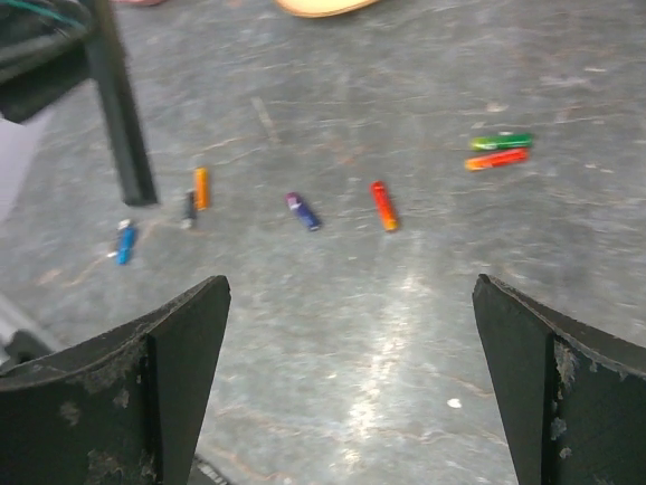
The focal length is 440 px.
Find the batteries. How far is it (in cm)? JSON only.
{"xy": [383, 205], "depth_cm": 35.6}
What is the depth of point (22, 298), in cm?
54.5
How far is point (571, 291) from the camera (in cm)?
29.5
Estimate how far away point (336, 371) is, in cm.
35.3
